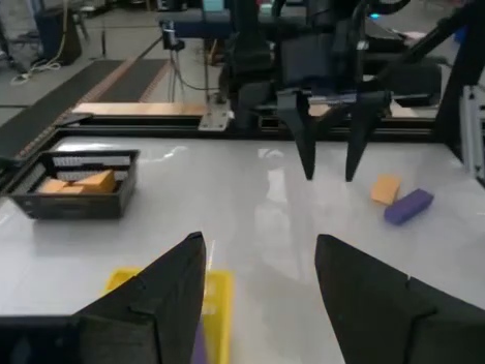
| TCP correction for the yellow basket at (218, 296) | Left 0.02 metres; down 0.15 metres |
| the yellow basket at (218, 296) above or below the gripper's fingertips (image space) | Below |
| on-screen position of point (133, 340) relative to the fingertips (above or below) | Below |
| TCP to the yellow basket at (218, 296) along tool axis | 0.18 metres |
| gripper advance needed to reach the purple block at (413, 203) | 0.34 metres |
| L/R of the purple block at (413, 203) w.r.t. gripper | Right |
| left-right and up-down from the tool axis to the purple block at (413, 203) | Right 0.25 metres; down 0.12 metres |
